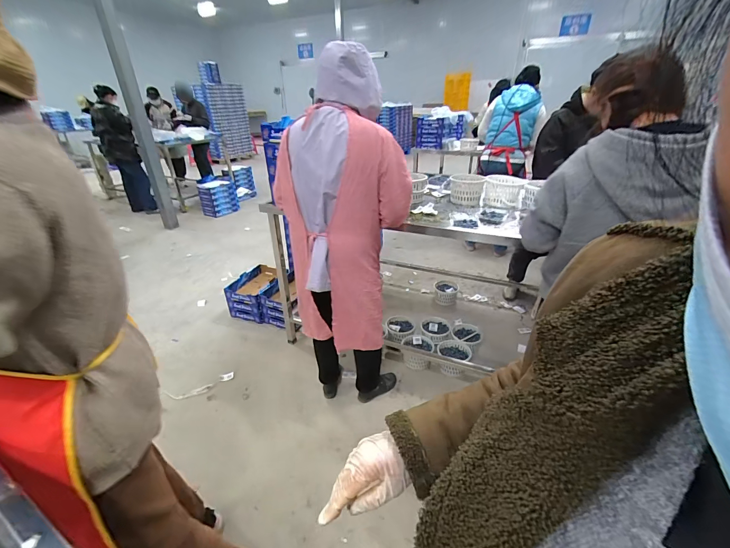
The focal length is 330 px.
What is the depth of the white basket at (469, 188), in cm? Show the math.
Opposite edges: (449, 188), (483, 188)
Physical span ~ 16.7 cm
Span in the image = 483 - 449 = 34 px
Distance = focal length * physical span / span in the image = 330 * 16.7 / 34 = 162.1 cm
